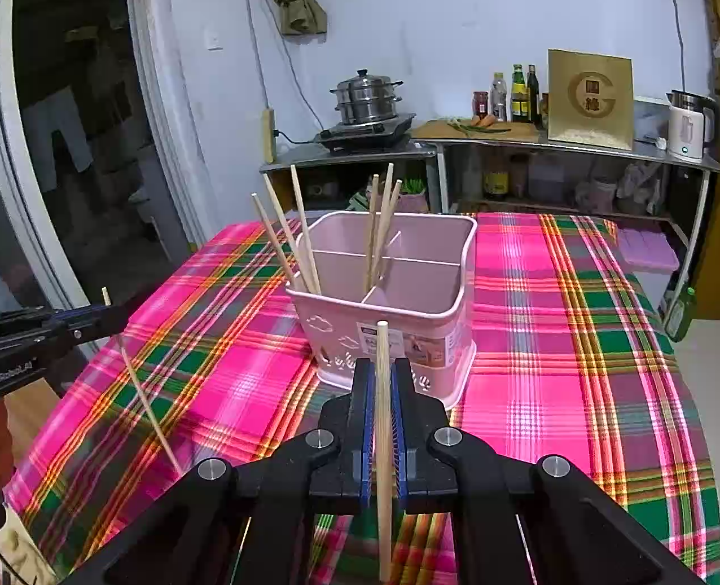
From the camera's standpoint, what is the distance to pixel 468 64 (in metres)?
1.21

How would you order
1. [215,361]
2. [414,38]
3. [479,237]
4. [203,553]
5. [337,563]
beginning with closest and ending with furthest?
1. [203,553]
2. [337,563]
3. [215,361]
4. [479,237]
5. [414,38]

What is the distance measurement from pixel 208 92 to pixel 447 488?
137.5 cm

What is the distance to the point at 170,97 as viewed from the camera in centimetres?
96.4

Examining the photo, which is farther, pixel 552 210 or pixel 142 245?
pixel 142 245

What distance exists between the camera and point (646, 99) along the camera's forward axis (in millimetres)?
791

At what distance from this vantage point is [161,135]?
1074 millimetres

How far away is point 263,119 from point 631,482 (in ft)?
5.06

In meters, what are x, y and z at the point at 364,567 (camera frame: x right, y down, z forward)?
(0.000, 0.192, 0.187)

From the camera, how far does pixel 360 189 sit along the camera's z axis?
141.7cm

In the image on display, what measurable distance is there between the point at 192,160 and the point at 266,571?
52.40 inches

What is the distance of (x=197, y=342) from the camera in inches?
16.89

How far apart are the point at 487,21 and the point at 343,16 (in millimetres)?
667

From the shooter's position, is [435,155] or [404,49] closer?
[435,155]

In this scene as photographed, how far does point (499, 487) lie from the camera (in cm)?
6.1

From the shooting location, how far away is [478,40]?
1126 millimetres

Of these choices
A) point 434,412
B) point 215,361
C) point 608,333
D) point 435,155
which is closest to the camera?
point 434,412

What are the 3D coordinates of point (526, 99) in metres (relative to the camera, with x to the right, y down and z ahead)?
(0.682, -0.800, 1.155)

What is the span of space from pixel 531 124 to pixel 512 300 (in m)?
1.10

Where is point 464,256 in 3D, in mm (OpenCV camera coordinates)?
(73, -25, 234)

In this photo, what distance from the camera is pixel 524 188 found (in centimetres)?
132.1

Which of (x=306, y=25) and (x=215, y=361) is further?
(x=306, y=25)

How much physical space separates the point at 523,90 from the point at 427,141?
1.843ft
